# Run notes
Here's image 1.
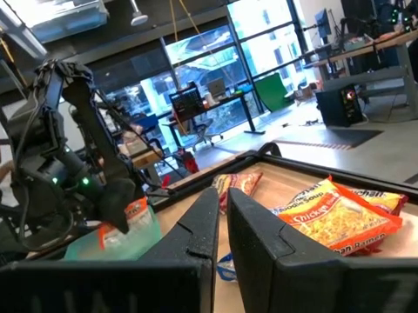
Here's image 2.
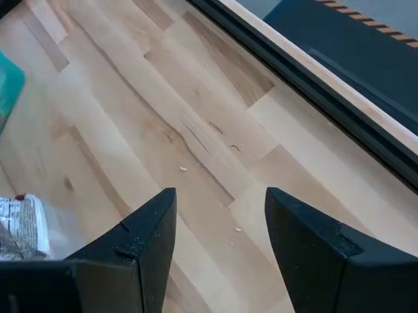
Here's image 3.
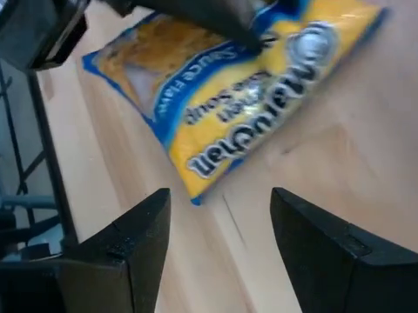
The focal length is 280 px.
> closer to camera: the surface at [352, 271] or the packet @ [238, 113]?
the surface at [352, 271]
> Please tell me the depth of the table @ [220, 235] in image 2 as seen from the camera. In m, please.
about 0.29m
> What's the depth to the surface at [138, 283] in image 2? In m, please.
about 0.06m
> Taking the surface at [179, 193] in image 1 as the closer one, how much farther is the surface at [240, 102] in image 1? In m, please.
about 3.01m
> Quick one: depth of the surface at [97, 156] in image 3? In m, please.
about 0.24m
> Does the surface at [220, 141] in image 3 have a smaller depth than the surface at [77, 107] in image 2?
yes
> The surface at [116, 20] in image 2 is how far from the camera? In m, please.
about 0.42m
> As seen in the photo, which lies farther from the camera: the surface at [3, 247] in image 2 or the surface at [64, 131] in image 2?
the surface at [64, 131] in image 2
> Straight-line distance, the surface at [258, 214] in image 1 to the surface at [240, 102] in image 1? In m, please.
about 3.80m
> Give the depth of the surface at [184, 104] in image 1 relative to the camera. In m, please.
about 3.49m
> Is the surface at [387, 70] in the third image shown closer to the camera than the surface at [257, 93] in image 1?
yes
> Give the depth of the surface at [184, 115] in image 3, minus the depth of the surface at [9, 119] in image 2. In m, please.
-0.26m
